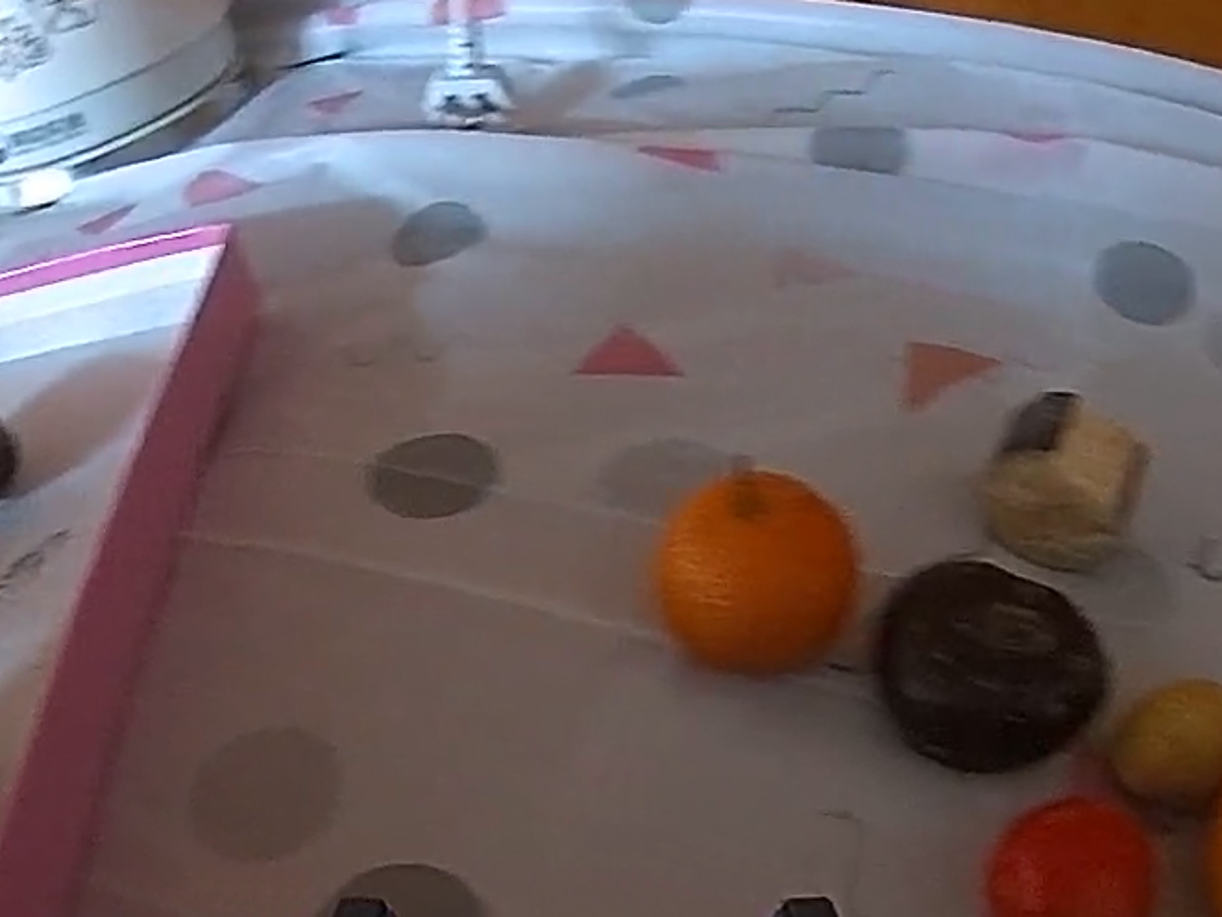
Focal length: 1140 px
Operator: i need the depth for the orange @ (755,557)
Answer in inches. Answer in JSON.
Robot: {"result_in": 8}
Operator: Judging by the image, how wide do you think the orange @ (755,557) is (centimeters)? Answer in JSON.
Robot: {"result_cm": 4}
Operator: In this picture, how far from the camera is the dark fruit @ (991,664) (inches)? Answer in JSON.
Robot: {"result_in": 8}
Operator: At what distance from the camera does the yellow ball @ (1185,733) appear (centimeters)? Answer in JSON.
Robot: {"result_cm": 18}
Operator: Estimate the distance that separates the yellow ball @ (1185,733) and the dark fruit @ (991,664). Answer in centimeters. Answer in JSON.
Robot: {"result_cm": 4}
